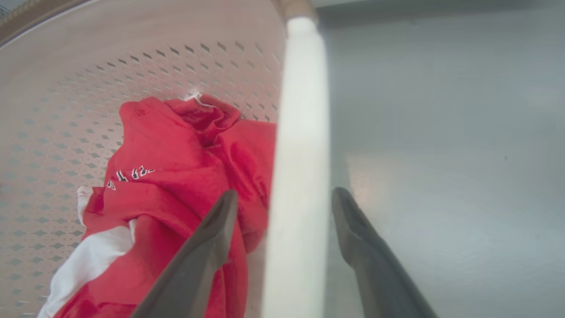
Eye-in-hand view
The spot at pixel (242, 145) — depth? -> Approx. 17.7 cm
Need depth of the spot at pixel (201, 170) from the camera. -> Approx. 16.1 cm
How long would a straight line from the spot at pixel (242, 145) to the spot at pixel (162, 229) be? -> Approx. 7.8 cm
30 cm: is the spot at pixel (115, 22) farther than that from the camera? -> No
